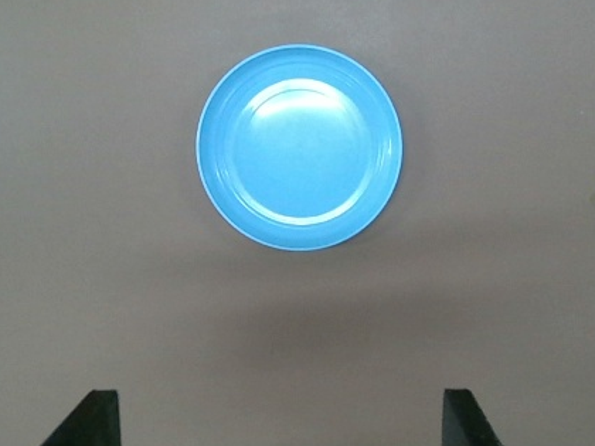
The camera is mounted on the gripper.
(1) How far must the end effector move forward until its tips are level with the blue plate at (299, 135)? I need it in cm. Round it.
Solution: I'd say 39 centimetres.
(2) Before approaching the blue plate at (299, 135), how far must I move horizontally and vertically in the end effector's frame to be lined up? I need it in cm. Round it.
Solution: It's 1 centimetre left and 9 centimetres up.
